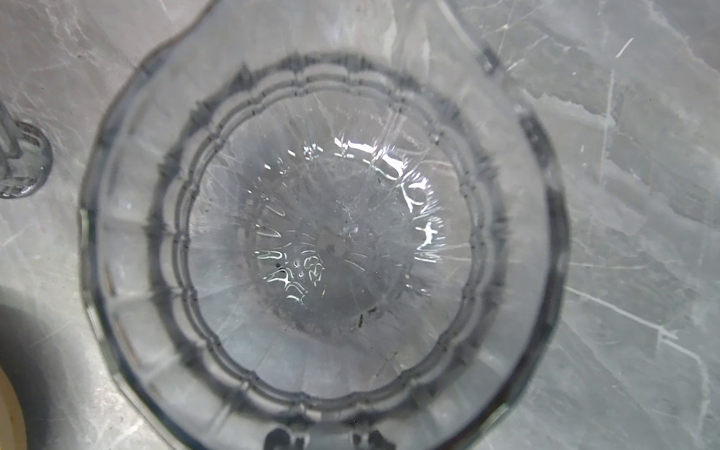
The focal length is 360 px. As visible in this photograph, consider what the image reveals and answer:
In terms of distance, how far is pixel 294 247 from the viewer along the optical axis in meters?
0.15

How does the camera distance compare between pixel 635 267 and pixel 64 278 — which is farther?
pixel 635 267

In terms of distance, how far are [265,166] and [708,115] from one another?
0.21 metres

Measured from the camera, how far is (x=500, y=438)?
0.540 ft

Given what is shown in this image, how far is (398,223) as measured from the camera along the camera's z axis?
0.16 metres

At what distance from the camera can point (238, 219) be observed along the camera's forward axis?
0.479 feet

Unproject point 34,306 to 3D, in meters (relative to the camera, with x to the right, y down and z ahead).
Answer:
(-0.141, 0.033, 0.148)

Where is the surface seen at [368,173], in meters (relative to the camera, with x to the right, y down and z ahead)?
(0.003, -0.020, 0.156)

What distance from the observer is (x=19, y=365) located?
145mm

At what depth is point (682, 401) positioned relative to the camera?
0.17 meters

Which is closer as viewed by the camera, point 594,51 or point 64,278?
point 64,278

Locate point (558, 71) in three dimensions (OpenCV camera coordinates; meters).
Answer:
(0.092, -0.067, 0.179)

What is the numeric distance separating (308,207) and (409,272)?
0.164 ft

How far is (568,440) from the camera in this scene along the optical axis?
167 mm

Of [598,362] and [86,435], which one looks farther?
[598,362]

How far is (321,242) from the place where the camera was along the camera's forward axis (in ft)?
0.50

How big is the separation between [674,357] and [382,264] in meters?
0.14

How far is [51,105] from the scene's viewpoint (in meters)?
0.15

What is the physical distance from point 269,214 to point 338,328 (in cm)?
5.3

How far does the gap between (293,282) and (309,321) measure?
0.02 meters

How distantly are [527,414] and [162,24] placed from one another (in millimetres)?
233
